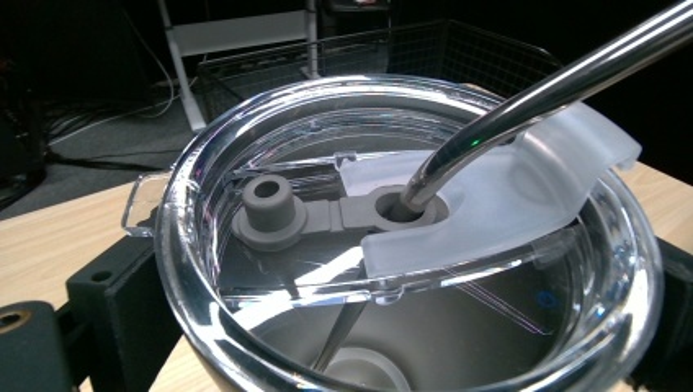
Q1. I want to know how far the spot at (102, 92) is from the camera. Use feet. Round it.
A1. About 5 ft.

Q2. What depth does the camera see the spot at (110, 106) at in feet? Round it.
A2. About 6 ft.

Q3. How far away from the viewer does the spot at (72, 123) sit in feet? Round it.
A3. About 6 ft.

